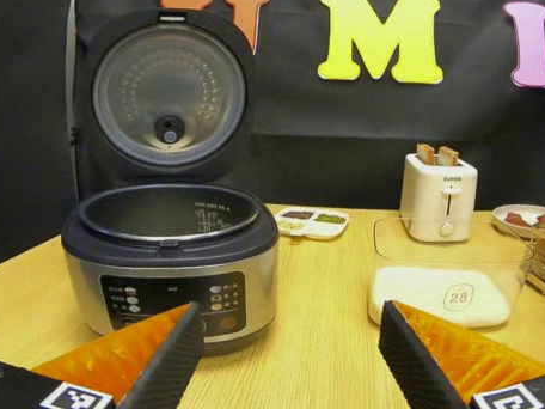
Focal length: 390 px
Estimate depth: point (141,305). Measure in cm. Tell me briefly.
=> Point (141,305) sits 32.3 cm from the camera.
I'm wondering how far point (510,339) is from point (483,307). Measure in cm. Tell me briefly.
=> The actual distance between point (483,307) and point (510,339) is close to 6.0 cm.
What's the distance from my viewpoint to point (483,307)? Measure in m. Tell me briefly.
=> The distance between the lens and point (483,307) is 0.387 m.
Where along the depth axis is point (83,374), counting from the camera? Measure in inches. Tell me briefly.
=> The estimated depth of point (83,374) from the camera is 3.7 in.
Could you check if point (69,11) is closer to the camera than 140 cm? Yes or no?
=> Yes.
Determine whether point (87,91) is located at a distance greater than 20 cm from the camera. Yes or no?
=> Yes.
